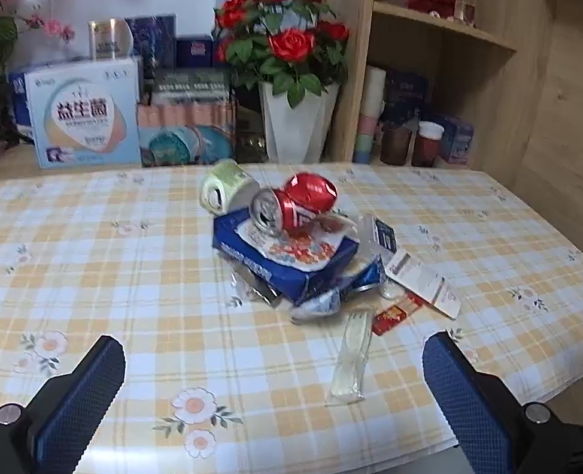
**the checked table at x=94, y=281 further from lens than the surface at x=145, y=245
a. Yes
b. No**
b

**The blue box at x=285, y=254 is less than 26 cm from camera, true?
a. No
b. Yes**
a

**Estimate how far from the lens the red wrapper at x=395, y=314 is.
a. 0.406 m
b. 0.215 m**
a

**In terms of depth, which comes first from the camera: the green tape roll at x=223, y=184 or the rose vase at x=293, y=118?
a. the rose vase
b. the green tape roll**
b

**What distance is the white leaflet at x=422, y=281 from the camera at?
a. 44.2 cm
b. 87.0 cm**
a

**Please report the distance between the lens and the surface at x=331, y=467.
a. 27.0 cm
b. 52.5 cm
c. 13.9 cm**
a

